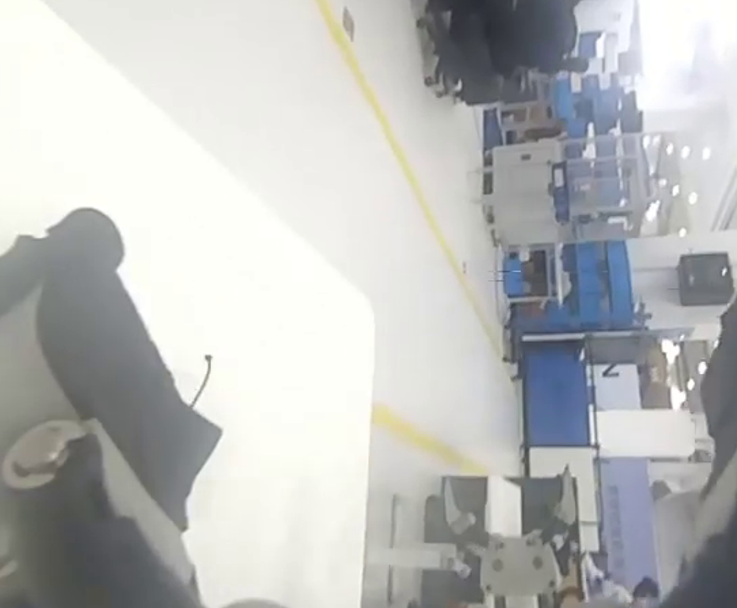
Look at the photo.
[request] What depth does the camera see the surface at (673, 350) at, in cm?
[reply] 617.0cm
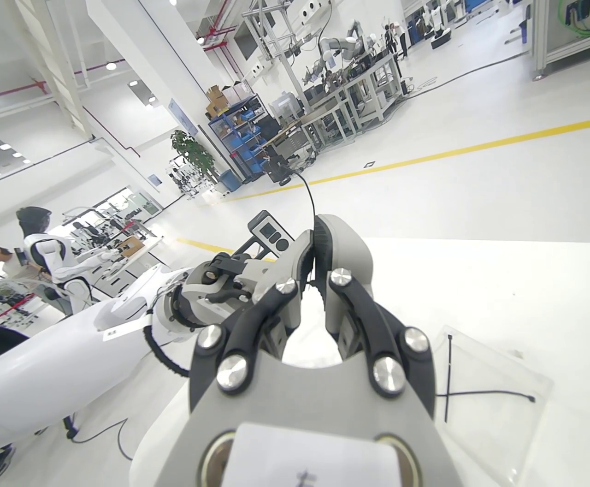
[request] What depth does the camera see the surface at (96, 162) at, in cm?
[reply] 498.2cm
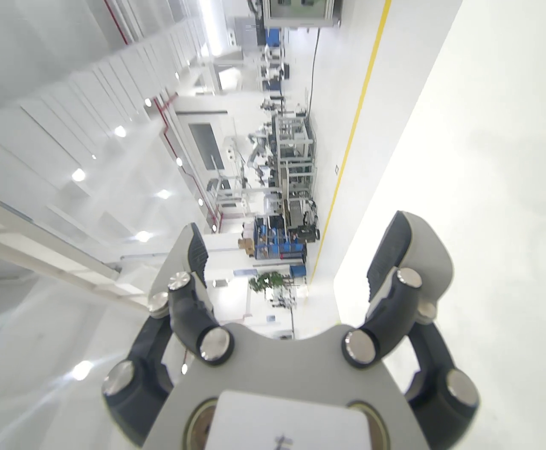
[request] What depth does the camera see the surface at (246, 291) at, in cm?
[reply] 625.4cm
